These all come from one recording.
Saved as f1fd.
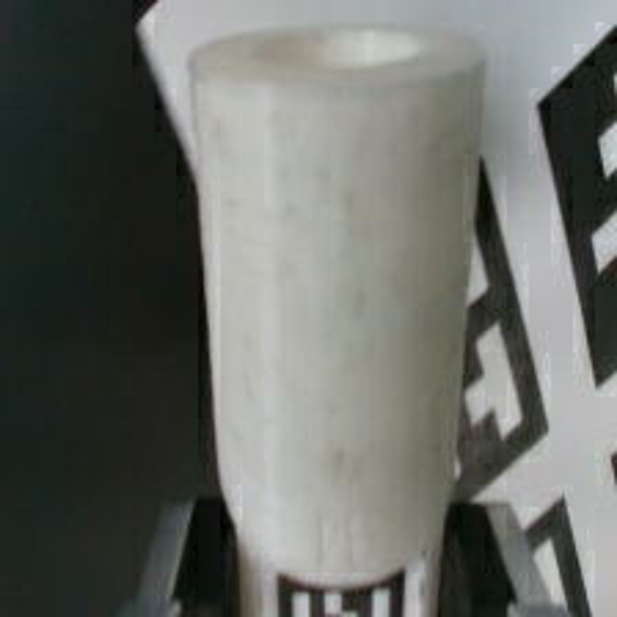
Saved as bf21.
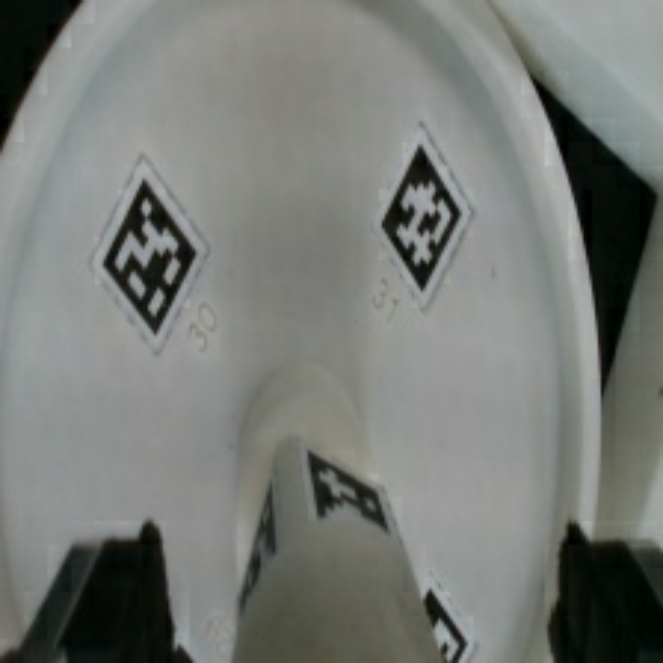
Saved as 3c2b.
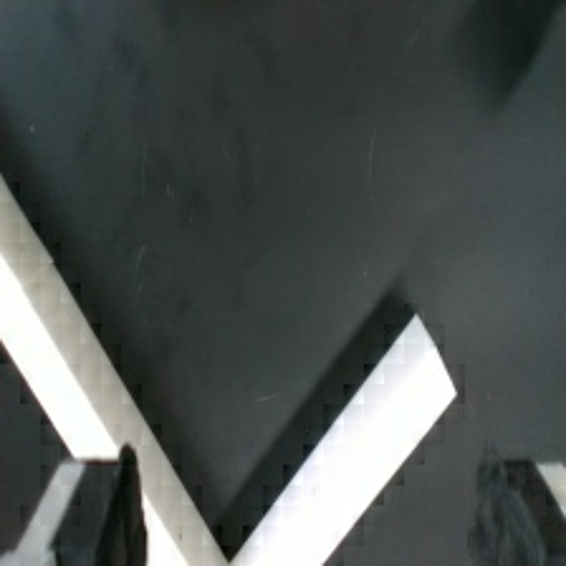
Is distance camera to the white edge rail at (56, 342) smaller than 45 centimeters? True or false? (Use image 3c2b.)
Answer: True.
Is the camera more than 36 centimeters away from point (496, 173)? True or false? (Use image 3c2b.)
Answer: False.
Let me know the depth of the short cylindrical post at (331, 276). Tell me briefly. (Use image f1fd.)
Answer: It's roughly 5.5 centimeters from the lens.
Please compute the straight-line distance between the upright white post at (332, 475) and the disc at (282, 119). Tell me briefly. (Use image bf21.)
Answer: approx 7.0 centimeters
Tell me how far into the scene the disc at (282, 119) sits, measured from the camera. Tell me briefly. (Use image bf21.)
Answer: Roughly 15.0 centimeters.
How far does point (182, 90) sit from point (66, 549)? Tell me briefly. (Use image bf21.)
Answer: Somewhere around 9.2 centimeters.
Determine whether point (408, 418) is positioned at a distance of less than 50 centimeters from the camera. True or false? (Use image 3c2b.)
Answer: True.
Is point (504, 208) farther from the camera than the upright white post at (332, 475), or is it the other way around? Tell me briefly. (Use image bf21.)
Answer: Point (504, 208), I'd say.
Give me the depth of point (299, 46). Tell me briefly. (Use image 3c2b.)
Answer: The depth is 21.6 centimeters.
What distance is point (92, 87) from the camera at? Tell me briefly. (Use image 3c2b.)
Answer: It's about 21.5 centimeters away.
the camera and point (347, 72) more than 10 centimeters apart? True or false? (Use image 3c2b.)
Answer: True.
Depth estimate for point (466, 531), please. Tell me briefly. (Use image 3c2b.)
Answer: That's 26.5 centimeters.
